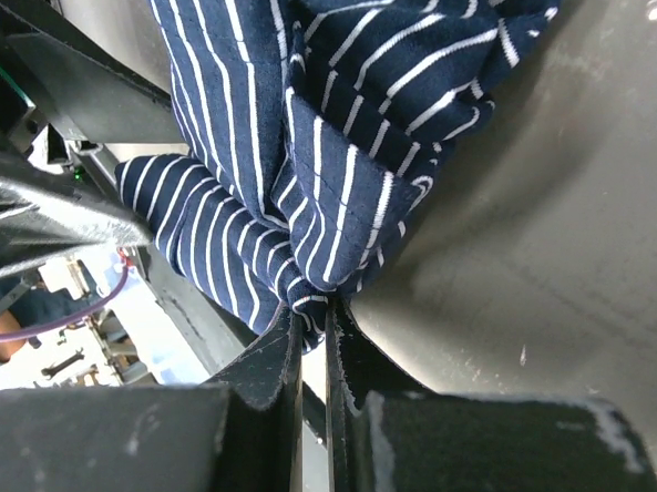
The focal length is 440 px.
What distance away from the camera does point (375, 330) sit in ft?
0.48

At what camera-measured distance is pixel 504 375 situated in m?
0.11

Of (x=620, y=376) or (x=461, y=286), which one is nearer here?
(x=620, y=376)

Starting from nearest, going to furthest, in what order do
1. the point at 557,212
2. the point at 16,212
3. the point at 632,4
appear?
the point at 632,4, the point at 557,212, the point at 16,212

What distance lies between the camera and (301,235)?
0.365 ft

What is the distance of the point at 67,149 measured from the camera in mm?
417

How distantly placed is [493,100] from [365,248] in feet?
0.13

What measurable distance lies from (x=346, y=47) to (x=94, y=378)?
3.49 m

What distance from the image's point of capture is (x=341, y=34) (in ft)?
0.26

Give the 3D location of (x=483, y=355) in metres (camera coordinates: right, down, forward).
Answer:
(0.040, 0.028, 0.111)

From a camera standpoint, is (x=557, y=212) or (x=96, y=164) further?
(x=96, y=164)

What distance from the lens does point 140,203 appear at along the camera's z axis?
0.502 feet

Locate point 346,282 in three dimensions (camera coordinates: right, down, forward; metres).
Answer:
(0.005, 0.009, 0.114)

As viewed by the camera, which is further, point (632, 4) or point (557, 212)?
point (557, 212)

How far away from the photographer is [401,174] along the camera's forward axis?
8.7 cm

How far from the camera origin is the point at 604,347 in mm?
84

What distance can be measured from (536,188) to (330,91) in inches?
1.71

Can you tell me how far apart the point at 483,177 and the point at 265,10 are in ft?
0.17

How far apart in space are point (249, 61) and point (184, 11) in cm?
1.9

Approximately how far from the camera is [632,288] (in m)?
0.07

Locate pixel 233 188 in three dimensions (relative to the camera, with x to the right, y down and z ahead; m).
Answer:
(-0.029, -0.017, 0.133)

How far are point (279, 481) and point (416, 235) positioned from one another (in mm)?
69

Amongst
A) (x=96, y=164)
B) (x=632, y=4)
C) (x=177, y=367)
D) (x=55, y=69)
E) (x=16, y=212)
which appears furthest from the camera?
(x=177, y=367)
